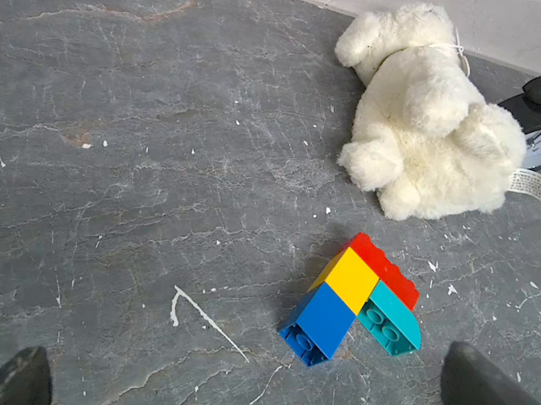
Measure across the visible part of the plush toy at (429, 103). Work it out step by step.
Actual span ≈ 20.6 cm
Opposite edges: (426, 4), (434, 218)
Span in the image = √((434 - 426)² + (218 - 4)²) = 214 px
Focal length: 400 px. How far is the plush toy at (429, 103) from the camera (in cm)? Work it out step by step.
Depth = focal length × actual span / span in the image = 400 × 20.6 / 214 = 38.5 cm
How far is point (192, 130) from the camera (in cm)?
36.9
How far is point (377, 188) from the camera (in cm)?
36.9
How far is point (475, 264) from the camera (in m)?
0.400
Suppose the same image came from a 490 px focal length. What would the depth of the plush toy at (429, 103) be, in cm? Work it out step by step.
Depth = focal length × actual span / span in the image = 490 × 20.6 / 214 = 47.2 cm
